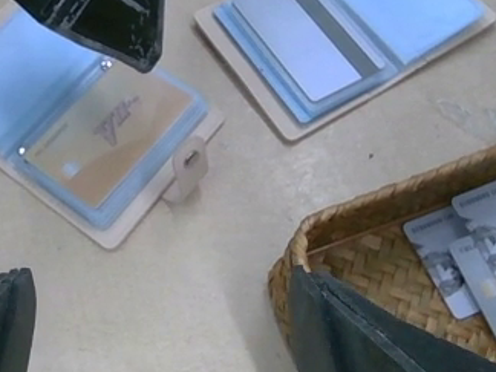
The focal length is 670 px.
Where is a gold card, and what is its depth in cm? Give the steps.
Location: (117, 123)
Endpoints: (59, 183), (156, 75)
Apparent size = √((156 − 59)² + (183 − 75)²) = 145 px
Real size ≈ 8.4 cm
Distance = focal length × real size ÷ apparent size = 670 × 8.4 ÷ 145 = 38.8 cm
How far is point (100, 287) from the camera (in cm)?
34.2
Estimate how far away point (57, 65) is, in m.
0.401
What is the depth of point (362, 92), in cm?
38.5
